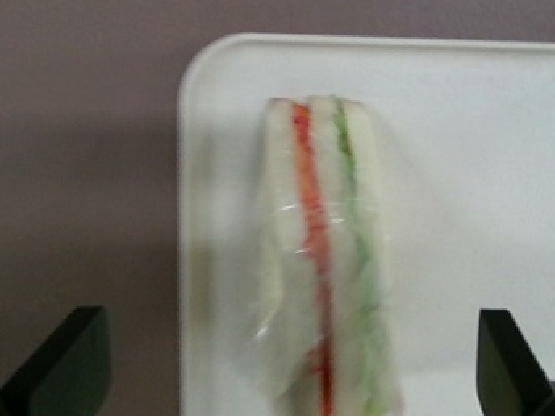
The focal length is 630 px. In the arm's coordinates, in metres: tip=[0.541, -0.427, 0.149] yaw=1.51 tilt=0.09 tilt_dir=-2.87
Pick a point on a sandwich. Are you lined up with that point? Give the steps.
Sandwich: pixel (326, 252)
Where the gripper would land: (320, 225)
Gap right in the image ≈ 0.003 m
Gap up in the image ≈ -0.009 m
Image right, in the arm's axes = (cos(yaw), sin(yaw)) = (cos(1.51), sin(1.51)) = (0.061, 0.998)
Image up, in the arm's axes = (-sin(yaw), cos(yaw)) = (-0.998, 0.061)
Move = gap right × image right + gap up × image up = 0.003 × (0.061, 0.998) + (-0.009) × (-0.998, 0.061) = (0.009, 0.002) m
Target = tip + move = (0.541, -0.427) + (0.009, 0.002) = (0.550, -0.425) m
Length of the move = √(0.009² + 0.002²) = 0.009 m
Lined up (within 0.02 m)? 0.009 < 0.02, so yes
